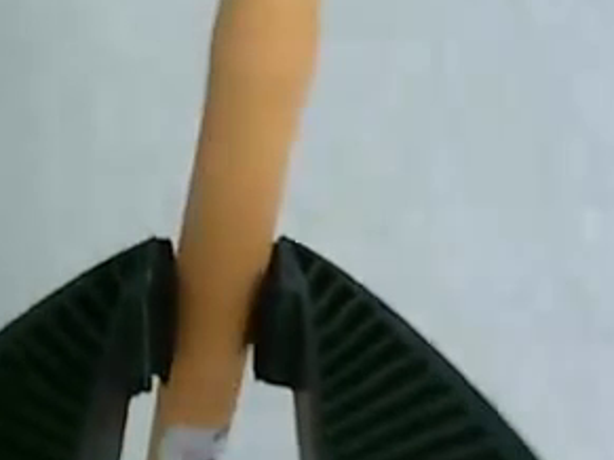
So how far is the surface at (283, 64) from the surface at (480, 247), in meters? No need to be exact. Return JSON.
Answer: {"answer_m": 0.14}
How far into the scene is the pen at (239, 144), counting from the camera, in meters? No need to be exact. Return JSON.
Answer: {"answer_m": 0.12}
Taking depth into account, what's the distance between the pen at (239, 144) and the surface at (452, 176), in meters? No need to be exact. Return JSON.
Answer: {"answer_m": 0.13}
Which sits further from the lens, the surface at (283, 64) or the surface at (480, 247)? Return JSON.
Answer: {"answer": "surface at (480, 247)"}
What's the distance between the surface at (32, 186) and the surface at (119, 228), in meters? No need to be exact. Return JSON.
Answer: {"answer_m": 0.03}
Compare the depth of the surface at (207, 199) and the surface at (32, 186). Which is farther? Return JSON.
Answer: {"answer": "surface at (32, 186)"}
